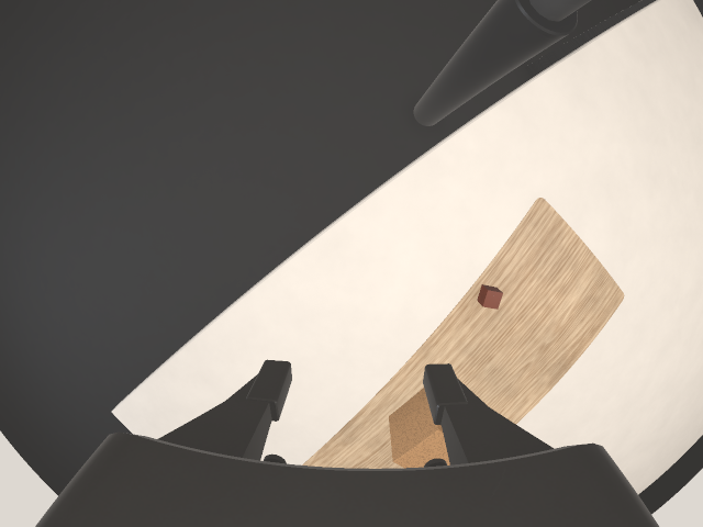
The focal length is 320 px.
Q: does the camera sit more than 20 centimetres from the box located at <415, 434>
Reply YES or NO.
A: YES
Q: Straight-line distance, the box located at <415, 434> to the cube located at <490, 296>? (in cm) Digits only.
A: 17.2
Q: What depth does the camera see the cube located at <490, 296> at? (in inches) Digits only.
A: 12.8
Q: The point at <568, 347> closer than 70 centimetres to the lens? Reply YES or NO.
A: YES
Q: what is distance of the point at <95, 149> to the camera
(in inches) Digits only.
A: 39.7
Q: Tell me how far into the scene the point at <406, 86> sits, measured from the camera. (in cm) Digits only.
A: 94.0
